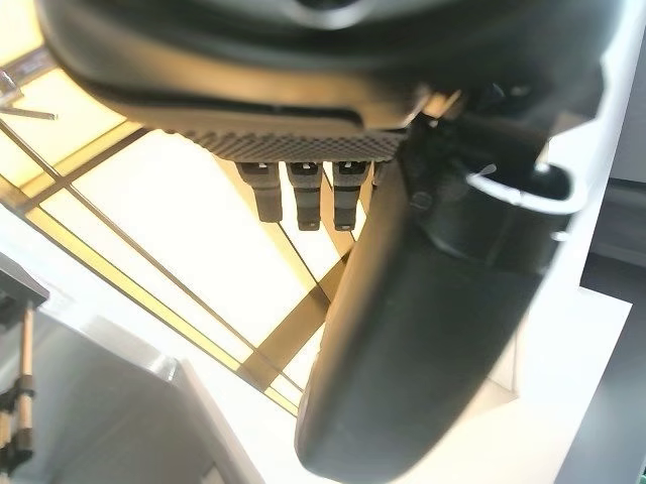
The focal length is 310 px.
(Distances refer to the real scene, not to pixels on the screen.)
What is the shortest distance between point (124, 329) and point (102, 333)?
2.5cm

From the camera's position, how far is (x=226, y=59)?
49 mm

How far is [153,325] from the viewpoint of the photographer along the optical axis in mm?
505

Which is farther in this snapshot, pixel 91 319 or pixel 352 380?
pixel 91 319

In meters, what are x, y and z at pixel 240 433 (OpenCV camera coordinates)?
(-0.129, 0.233, 0.412)

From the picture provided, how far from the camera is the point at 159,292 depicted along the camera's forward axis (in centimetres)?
57.7

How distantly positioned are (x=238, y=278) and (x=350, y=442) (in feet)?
2.115

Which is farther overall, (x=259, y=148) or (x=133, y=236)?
(x=133, y=236)

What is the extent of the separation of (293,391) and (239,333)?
0.941ft

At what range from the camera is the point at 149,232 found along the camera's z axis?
53.1 cm

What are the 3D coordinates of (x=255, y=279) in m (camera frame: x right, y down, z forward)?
(-0.193, 0.053, 0.723)

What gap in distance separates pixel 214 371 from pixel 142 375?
0.150 metres

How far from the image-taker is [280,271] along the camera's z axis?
760mm

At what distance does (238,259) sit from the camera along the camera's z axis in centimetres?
67.1

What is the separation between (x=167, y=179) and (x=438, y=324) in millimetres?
570

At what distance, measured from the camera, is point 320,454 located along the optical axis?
9.0 centimetres

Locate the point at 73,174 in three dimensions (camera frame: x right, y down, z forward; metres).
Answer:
(-0.375, -0.118, 0.435)

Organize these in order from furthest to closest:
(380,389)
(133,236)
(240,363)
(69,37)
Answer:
1. (240,363)
2. (133,236)
3. (380,389)
4. (69,37)

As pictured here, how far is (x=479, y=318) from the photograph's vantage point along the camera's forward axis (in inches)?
2.39

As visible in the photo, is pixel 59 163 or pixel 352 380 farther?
pixel 59 163

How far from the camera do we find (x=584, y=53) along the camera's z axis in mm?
48

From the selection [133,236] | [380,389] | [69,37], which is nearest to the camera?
[69,37]
